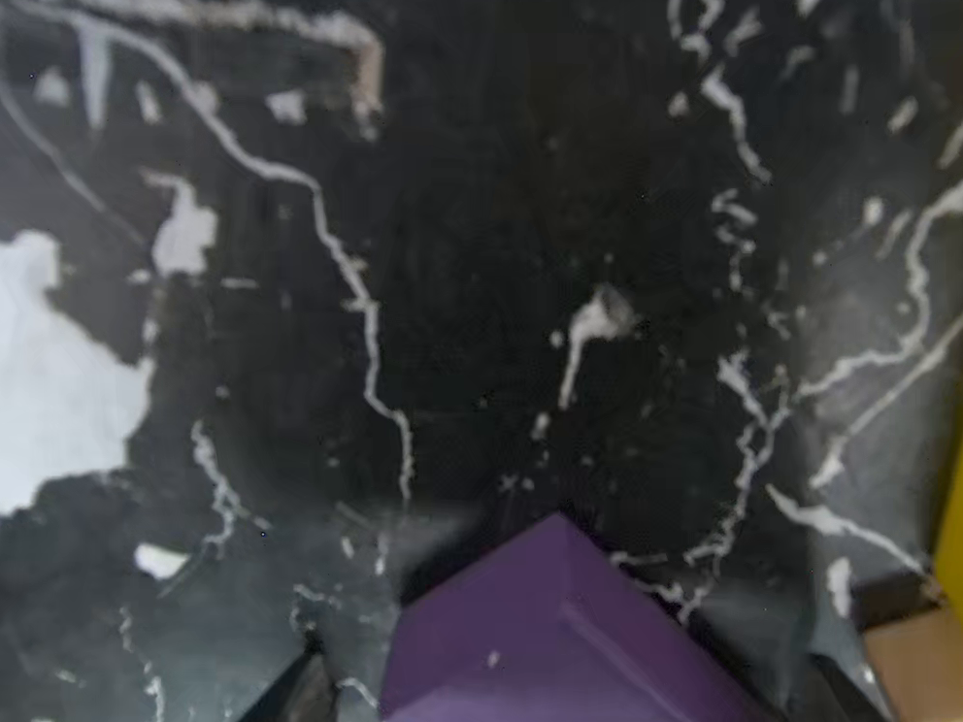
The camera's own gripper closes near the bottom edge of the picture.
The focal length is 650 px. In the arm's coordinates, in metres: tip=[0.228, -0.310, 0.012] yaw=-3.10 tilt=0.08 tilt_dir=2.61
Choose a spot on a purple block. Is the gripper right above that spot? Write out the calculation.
Purple block: pixel (546, 689)
Spot straight below the gripper: (570, 693)
Gap right in the image ≈ -0.003 m
Gap up in the image ≈ 0.018 m
Image right, in the arm's axes = (cos(yaw), sin(yaw)) = (cos(-3.10), sin(-3.10)) = (-0.999, -0.042)
Image up, in the arm's axes = (-sin(yaw), cos(yaw)) = (0.042, -0.999)
Move = gap right × image right + gap up × image up = -0.003 × (-0.999, -0.042) + 0.018 × (0.042, -0.999) = (0.004, -0.018) m
Goal = tip + move = (0.228, -0.310) + (0.004, -0.018) = (0.232, -0.328) m
Distance to move = √(0.004² + (-0.018)²) = 0.018 m
Lined up (within 0.02 m)? 0.018 < 0.02, so yes
